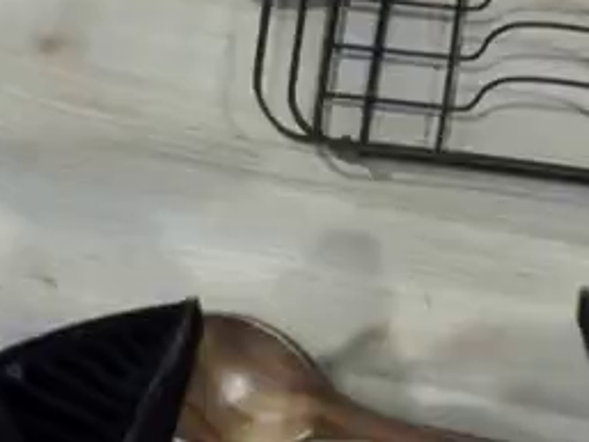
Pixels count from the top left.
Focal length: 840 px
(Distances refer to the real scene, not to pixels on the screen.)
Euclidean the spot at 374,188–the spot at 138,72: 15 cm
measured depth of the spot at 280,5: 47 cm
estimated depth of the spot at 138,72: 47 cm
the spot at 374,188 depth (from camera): 45 cm
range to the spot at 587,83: 44 cm
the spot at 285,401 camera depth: 41 cm
